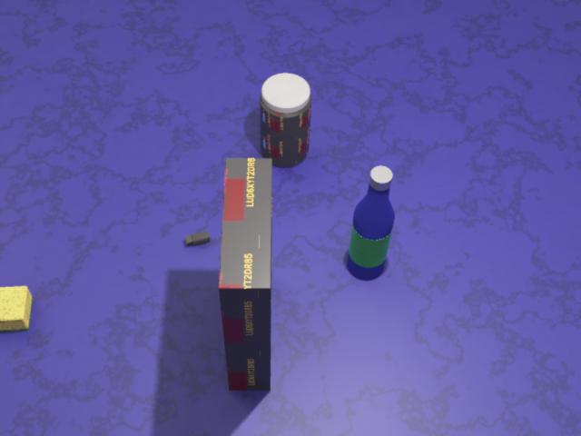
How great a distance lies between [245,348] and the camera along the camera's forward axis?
1056mm

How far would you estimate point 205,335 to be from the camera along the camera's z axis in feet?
3.991

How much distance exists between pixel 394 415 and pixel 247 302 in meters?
0.330

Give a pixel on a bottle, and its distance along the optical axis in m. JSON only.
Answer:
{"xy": [371, 228], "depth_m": 1.163}

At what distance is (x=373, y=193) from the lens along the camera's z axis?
3.681 feet

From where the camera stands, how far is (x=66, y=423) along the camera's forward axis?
113.2 centimetres

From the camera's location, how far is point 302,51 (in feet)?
5.178

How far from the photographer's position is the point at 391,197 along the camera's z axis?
4.510ft

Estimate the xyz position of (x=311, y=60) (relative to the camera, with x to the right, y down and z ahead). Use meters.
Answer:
(0.041, -0.304, 1.564)

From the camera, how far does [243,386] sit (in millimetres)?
1154

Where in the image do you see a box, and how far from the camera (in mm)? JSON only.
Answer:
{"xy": [247, 272], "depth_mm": 944}

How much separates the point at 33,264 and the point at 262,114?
0.438 metres

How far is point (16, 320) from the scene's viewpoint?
3.890 feet

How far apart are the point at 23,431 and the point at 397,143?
2.543 ft

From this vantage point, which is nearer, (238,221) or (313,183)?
(238,221)

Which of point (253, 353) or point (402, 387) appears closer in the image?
point (253, 353)

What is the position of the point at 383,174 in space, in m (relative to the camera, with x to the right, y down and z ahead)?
(0.127, -0.059, 1.107)

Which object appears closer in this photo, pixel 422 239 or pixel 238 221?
pixel 238 221

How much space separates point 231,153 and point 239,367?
451 millimetres
